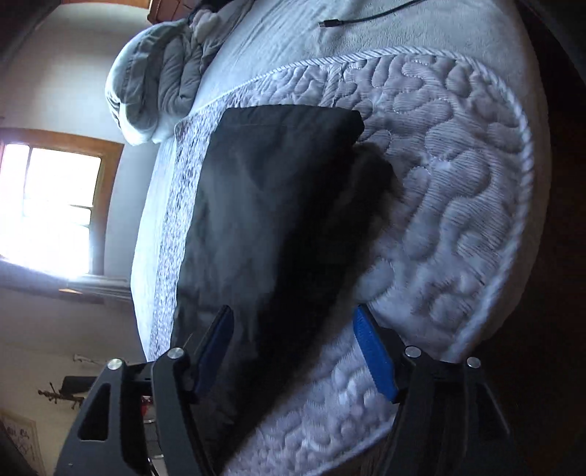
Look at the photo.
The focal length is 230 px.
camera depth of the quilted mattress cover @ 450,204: 85 millimeters
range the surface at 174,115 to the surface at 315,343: 927 millimeters
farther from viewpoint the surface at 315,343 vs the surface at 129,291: the surface at 129,291
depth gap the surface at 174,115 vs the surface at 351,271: 552 millimeters
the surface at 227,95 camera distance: 338 millimeters
